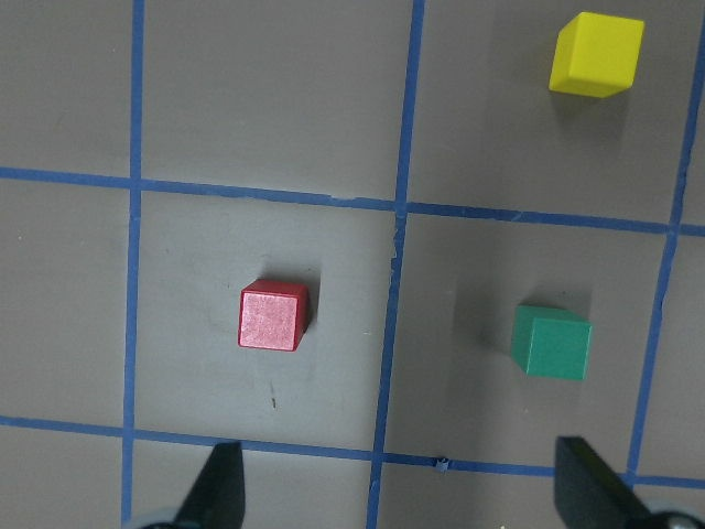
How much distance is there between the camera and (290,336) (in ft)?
1.374

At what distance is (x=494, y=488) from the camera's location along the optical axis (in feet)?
1.601

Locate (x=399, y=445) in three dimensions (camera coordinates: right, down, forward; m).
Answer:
(0.042, 0.170, 0.484)

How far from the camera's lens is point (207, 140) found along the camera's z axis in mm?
449

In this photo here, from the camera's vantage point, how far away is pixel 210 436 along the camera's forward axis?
1.602 feet

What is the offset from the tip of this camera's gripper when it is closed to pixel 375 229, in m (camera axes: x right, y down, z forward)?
(0.005, -0.090, 0.296)

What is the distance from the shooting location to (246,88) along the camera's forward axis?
1.450 ft

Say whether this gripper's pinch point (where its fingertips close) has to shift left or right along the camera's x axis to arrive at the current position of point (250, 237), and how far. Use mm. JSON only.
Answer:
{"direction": "left", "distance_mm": 107}

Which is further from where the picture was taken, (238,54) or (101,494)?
(101,494)

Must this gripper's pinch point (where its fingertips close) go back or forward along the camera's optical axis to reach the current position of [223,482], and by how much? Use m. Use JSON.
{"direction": "back", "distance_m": 0.036}

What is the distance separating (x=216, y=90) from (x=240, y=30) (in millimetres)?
55

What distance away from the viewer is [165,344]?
1.564ft

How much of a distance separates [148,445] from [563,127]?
48.1cm

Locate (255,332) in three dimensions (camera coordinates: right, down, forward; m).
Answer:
(-0.082, 0.054, 0.419)

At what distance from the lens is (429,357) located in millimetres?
472

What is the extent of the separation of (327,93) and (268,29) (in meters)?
0.073

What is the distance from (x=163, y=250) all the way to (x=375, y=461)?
0.279m

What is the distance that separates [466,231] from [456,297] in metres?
0.059

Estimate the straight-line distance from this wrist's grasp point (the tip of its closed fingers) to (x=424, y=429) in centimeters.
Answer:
33.9

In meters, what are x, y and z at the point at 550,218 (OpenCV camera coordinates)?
(0.172, -0.042, 0.451)

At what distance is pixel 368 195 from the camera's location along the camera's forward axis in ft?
1.484

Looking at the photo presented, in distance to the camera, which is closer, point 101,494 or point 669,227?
point 669,227

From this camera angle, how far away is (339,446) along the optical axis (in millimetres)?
486

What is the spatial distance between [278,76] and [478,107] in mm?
174

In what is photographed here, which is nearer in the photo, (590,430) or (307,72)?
(307,72)
